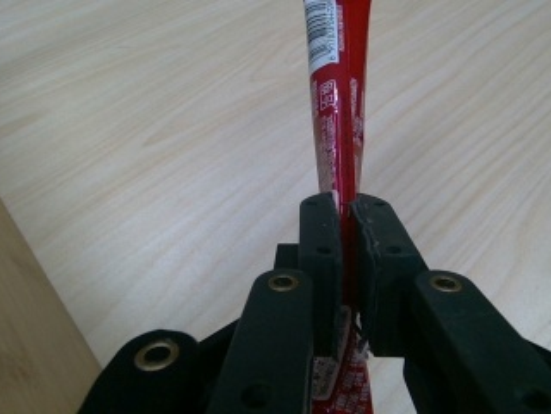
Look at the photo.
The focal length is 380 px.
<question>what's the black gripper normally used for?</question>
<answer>it's used for grabbing and holding things so they can be picked up or moved.</answer>
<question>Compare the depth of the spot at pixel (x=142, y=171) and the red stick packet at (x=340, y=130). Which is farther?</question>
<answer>the spot at pixel (x=142, y=171)</answer>
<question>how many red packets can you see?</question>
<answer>there's just one red packet.</answer>
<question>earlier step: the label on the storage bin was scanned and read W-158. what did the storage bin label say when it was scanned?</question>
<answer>it said W-158.</answer>
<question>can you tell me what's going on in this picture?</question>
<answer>a black gripper is closed around a long, thin red packet above a pale wood-grain surface.</answer>
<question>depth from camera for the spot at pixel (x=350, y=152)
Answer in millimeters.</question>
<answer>107 mm</answer>
